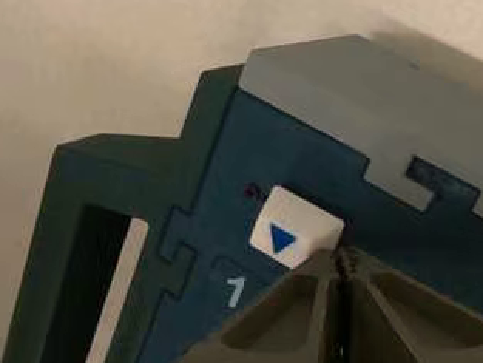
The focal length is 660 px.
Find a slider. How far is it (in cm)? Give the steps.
Location: (295, 227)
Opposite edges: (279, 261), (311, 204)
Apparent size = sqrt((311 - 279)^2 + (261 - 204)^2) = 65 px
Actual size: about 1.6 cm
Distance = focal length * actual size / apparent size = 660 * 1.6 / 65 = 16.2 cm
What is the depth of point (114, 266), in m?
0.218
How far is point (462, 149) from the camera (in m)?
0.144
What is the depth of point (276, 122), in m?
0.157
